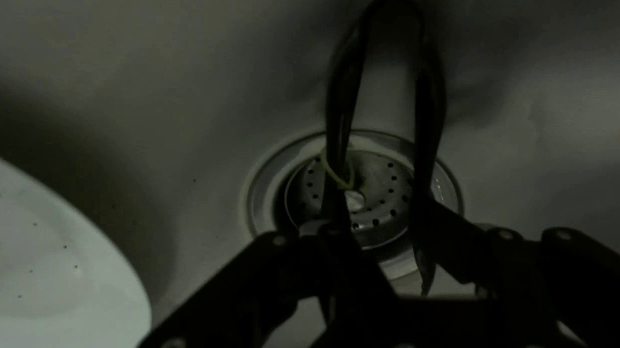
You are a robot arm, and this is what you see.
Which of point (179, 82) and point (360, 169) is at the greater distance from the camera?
point (360, 169)

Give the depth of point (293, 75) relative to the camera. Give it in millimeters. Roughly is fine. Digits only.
153

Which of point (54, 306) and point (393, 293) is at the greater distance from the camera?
point (54, 306)

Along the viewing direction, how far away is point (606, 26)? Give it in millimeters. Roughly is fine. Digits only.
131

